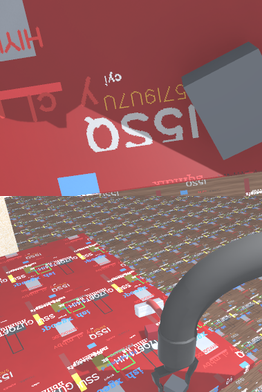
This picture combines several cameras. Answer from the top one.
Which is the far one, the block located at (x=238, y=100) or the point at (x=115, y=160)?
The point at (x=115, y=160).
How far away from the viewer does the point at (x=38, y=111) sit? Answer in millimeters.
231 mm.
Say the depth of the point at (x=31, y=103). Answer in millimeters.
229 mm.
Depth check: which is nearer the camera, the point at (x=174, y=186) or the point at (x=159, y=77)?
The point at (x=159, y=77).
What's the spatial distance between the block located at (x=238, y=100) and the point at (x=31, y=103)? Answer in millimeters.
118 mm.
